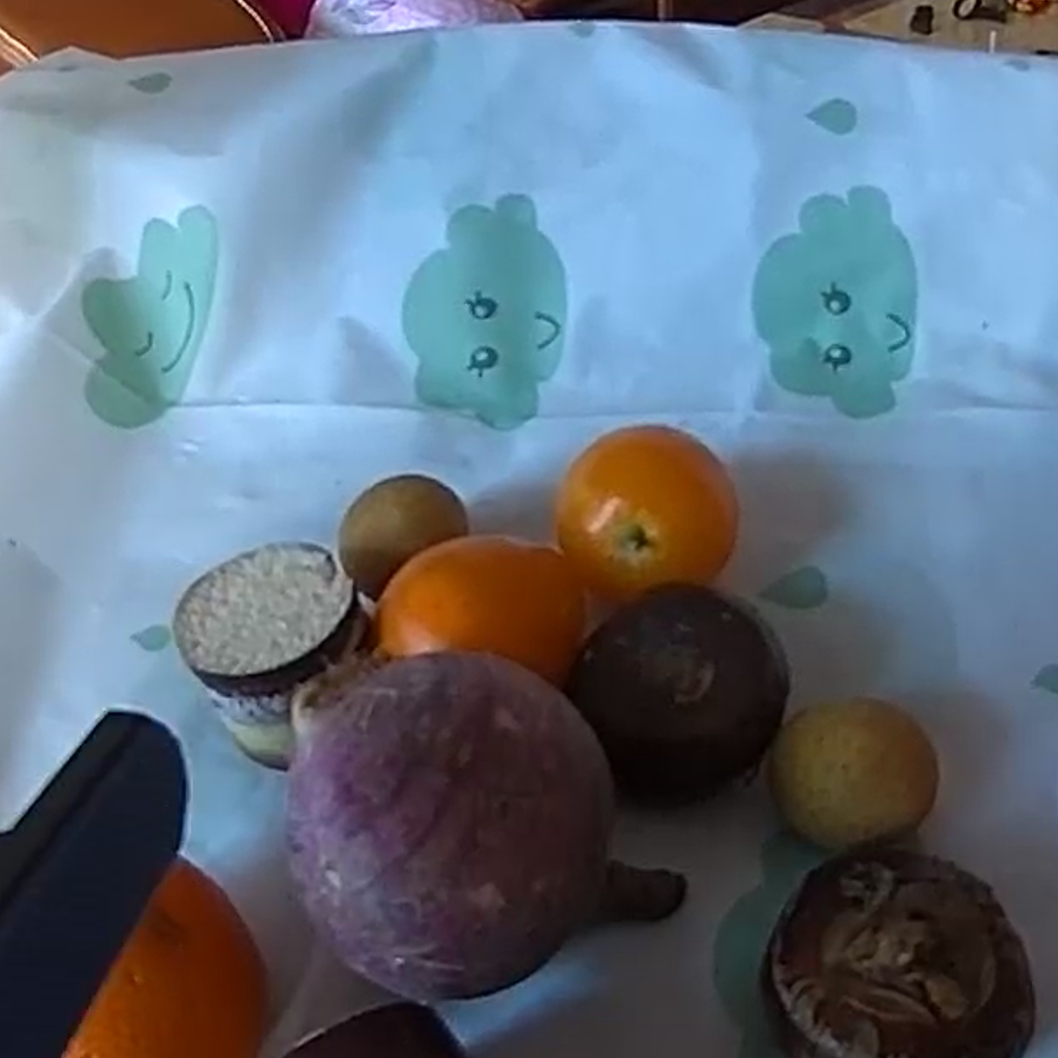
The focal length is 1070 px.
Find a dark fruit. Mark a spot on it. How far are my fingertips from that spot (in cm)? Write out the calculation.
Where the fingertips would meet: at (618, 696), depth ≈ 13.1 cm
Dark fruit: at (674, 676), depth ≈ 17.0 cm
Forward = object depth - fingertip depth = 17.0 - 13.1 = 3.9 cm
Right of the fingertips ≈ 0.9 cm
Down from the fingertips ≈ 0.7 cm
Total distance = √(forward² + right² + down²) = √(3.9² + 0.9² + 0.7²) = 4.1 cm
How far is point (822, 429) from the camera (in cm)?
25.4
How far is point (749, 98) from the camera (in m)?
0.290
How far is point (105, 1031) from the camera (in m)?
0.108
